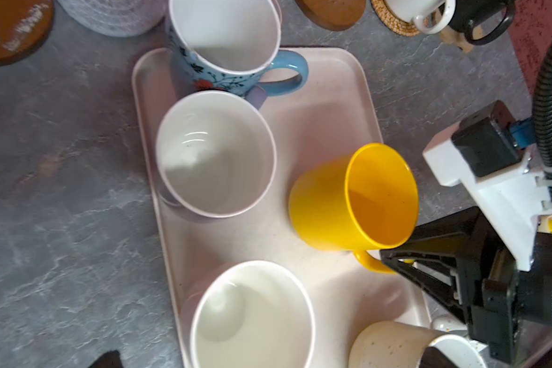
**Question:** my fingertips and the plain white cup at (x=249, y=326), less than 0.29 m apart?
**Answer:** yes

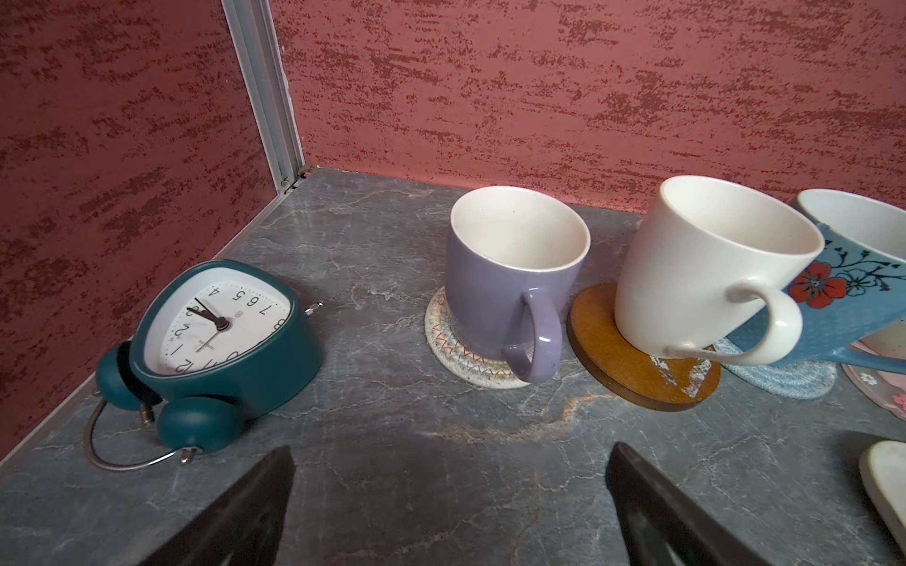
**Question:** my fingertips and the teal clock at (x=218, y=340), less than 0.1 m apart?
**Answer:** no

